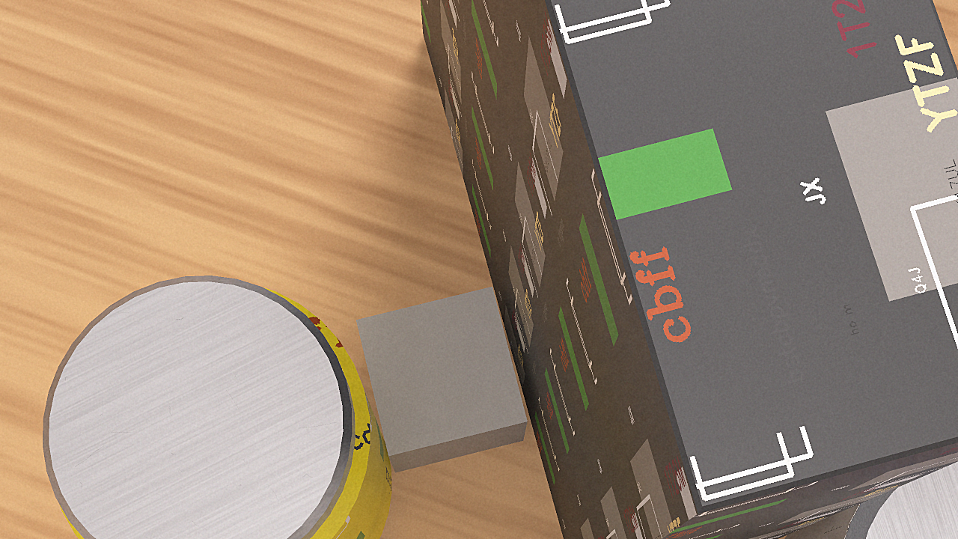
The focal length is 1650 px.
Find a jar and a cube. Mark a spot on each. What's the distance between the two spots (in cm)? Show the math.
Jar: at (213, 421), depth ~ 38.9 cm
Cube: at (442, 379), depth ~ 48.8 cm
Difference across the image ~ 5.2 cm
Depth difference = 48.8 - 38.9 = 9.9 cm
Total distance = sqrt(difference across the image**2 + depth difference**2) = sqrt(5.2**2 + 9.9**2) = 11.2 cm
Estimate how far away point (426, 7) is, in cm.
50.8
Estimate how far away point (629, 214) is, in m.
0.251
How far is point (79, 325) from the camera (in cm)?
53.4
